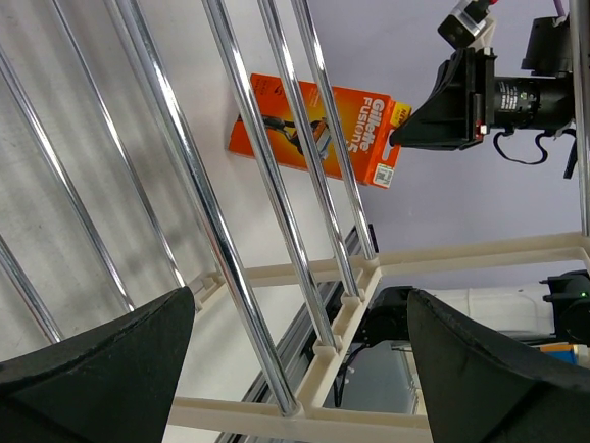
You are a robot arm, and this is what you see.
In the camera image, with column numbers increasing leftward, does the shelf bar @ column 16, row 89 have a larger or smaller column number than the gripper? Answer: larger
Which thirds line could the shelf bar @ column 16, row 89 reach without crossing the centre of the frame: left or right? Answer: left
